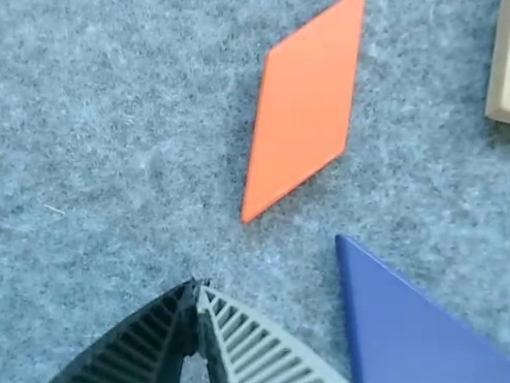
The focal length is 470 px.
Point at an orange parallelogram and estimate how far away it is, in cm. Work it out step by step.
Location: (306, 105)
Endpoints: (259, 97), (351, 111)
Apparent size = √((351 − 259)² + (111 − 97)²) = 93 px
True size ≈ 2.5 cm
Distance = focal length × true size ÷ apparent size = 470 × 2.5 ÷ 93 = 12.6 cm
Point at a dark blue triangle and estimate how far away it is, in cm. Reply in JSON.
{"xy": [414, 338], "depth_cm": 12.1}
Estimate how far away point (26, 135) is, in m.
0.136
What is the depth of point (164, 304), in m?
0.115
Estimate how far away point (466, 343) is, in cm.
12.0
